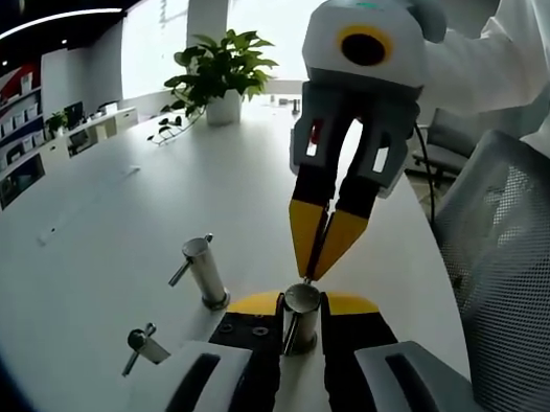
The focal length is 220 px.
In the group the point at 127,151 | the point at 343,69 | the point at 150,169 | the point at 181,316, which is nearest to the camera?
the point at 343,69

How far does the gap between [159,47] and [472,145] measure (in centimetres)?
406.4

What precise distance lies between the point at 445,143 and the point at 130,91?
4.519 meters

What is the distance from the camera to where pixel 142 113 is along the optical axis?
2963mm

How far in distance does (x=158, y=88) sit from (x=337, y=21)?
3626 millimetres

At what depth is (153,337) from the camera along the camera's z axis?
14.3 centimetres

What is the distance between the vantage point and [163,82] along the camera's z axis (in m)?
2.623

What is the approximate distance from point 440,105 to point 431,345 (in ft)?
0.735

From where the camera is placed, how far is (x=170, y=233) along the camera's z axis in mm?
257

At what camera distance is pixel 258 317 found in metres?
0.086

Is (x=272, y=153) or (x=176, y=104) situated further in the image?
(x=176, y=104)

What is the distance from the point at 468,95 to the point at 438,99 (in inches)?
1.50

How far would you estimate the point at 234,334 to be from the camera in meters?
0.073

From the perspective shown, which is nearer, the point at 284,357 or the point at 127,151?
the point at 284,357

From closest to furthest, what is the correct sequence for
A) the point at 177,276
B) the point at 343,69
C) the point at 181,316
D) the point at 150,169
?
the point at 343,69, the point at 177,276, the point at 181,316, the point at 150,169

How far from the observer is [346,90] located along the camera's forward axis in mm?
125

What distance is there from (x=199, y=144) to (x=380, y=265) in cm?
52.5

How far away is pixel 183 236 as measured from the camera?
0.832 feet

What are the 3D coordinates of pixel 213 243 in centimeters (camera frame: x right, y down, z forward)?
(-7.0, 4.3, 24.5)

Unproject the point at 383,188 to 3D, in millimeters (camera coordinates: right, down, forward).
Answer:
(64, -10, 120)

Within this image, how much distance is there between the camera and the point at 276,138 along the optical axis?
580 millimetres

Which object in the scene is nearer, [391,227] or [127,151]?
[391,227]

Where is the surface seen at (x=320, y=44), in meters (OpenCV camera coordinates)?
(0.022, -0.086, 0.093)
